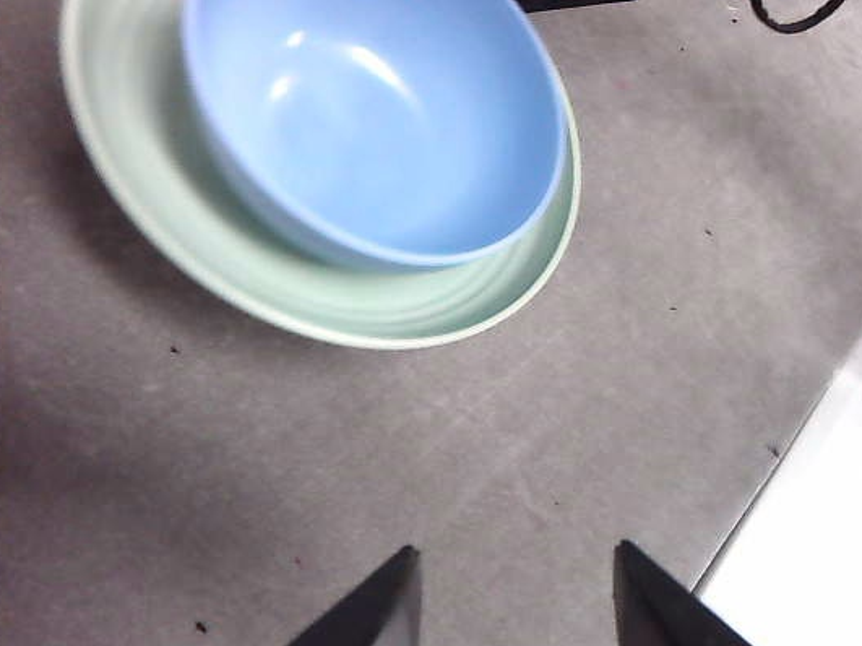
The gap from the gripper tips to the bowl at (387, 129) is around 0.29 m.
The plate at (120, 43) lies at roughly 0.32 m from the camera.
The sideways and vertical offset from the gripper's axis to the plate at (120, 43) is 0.17 m to the left and 0.10 m up.
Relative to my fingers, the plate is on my left.
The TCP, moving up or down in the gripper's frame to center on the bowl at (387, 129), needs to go 0.06 m up.
